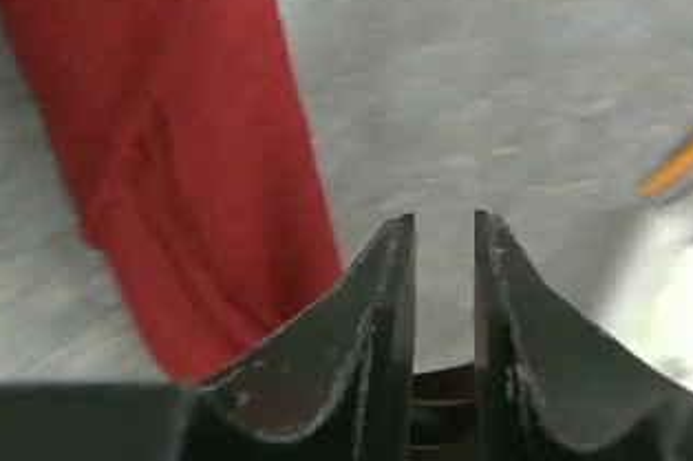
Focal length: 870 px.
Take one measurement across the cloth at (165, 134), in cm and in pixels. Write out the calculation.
True span ≈ 8.3 cm
Endpoints: (64, 176), (294, 81)
Span in the image = √((294 - 64)² + (176 - 81)²) = 249 px
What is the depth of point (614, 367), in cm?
8.6
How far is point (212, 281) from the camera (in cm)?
28.3
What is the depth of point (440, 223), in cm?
38.9
